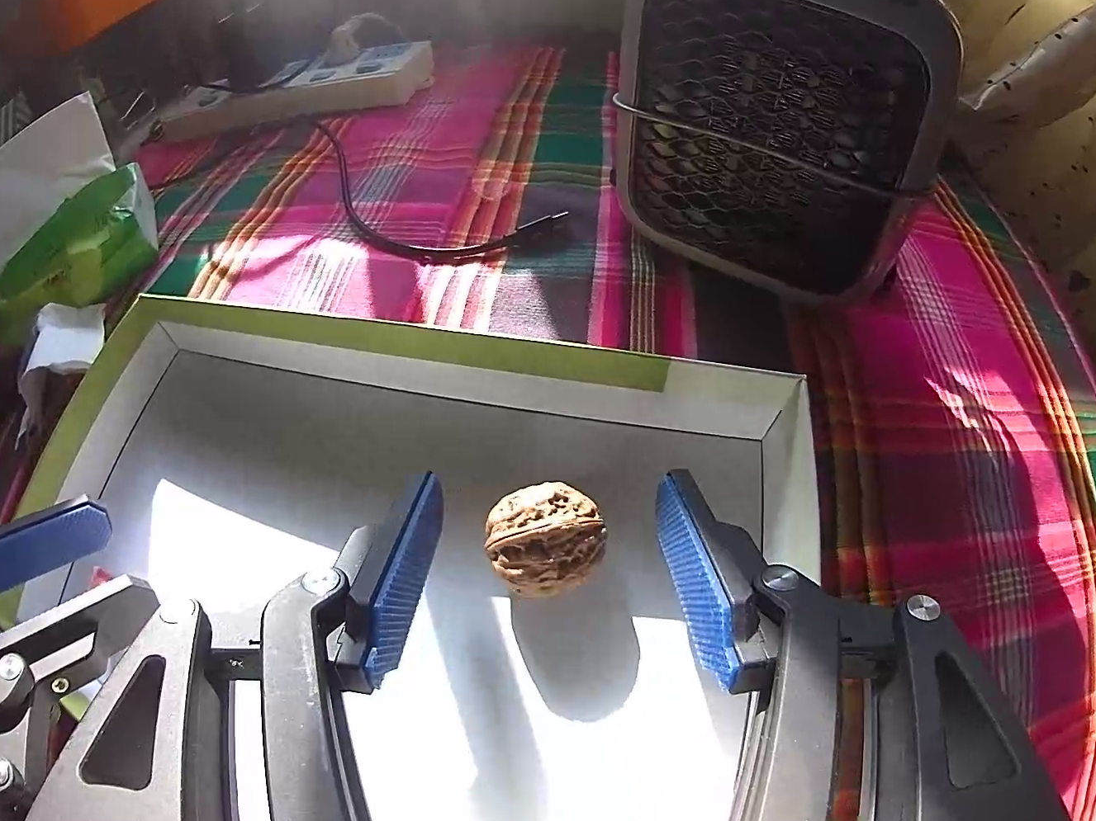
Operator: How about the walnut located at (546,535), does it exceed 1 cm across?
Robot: Yep.
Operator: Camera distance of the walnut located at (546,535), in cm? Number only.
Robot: 11.5
